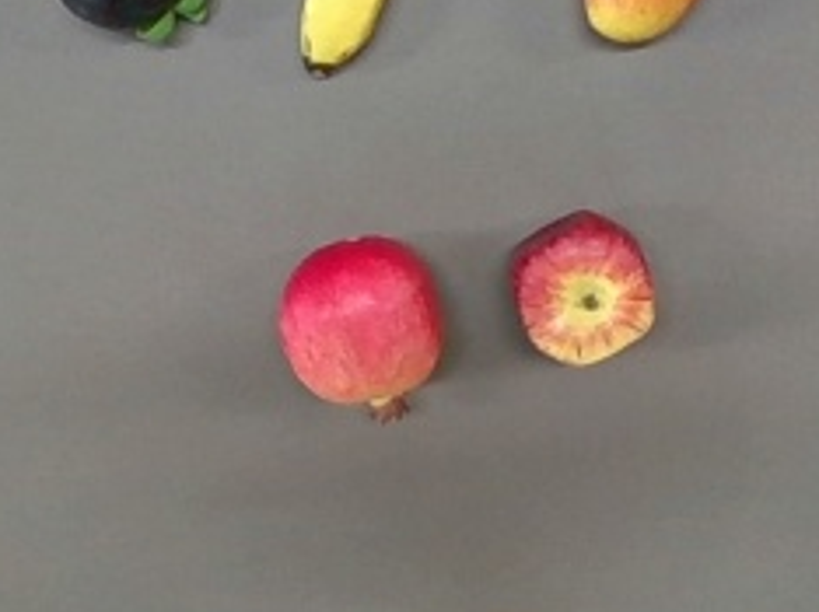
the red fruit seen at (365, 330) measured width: 0.07 m
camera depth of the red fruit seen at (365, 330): 0.61 m
